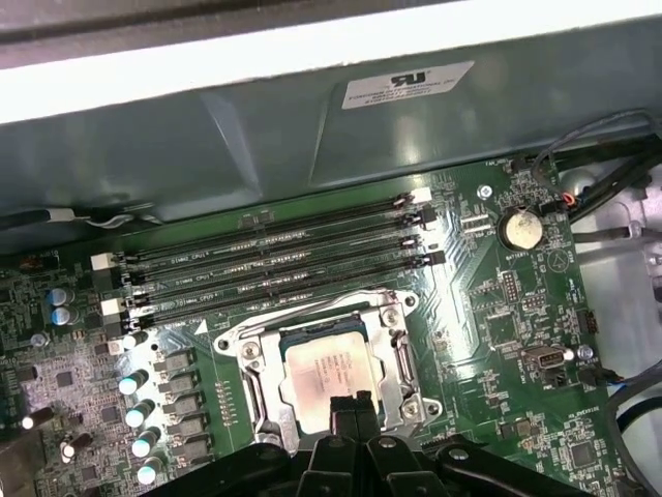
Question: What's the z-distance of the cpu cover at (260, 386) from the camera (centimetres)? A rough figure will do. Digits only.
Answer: 19

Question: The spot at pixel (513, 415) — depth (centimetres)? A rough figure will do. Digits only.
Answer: 21

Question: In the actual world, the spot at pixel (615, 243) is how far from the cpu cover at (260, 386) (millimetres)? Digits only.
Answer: 216

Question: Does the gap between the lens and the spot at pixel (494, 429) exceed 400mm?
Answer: no

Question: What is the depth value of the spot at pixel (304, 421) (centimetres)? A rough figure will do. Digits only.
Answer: 19

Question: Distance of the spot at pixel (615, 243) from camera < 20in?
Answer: yes

